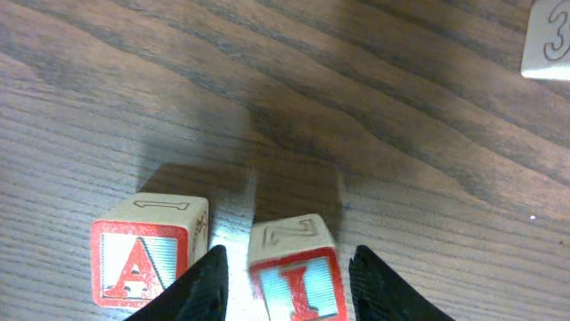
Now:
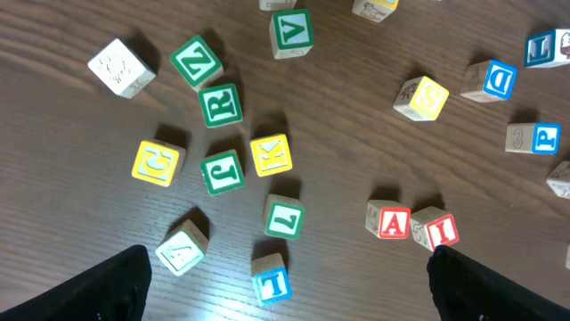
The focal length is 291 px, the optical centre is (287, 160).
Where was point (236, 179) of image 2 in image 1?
out of view
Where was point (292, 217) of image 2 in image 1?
out of view
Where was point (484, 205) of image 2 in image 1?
[457, 216]
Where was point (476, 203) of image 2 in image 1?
[433, 211]
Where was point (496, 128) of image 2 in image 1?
[499, 11]
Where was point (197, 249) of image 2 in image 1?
out of view
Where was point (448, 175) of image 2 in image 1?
[355, 135]
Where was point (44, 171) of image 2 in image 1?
out of view
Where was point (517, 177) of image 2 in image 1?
[550, 149]
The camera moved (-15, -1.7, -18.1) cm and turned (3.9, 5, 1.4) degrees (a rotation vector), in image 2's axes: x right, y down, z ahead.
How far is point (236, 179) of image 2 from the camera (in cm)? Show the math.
In image 1: out of view, so can't triangulate
Estimated depth ≈ 23.6 cm
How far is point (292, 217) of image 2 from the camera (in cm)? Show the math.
In image 1: out of view, so can't triangulate
Estimated depth ≈ 24.7 cm
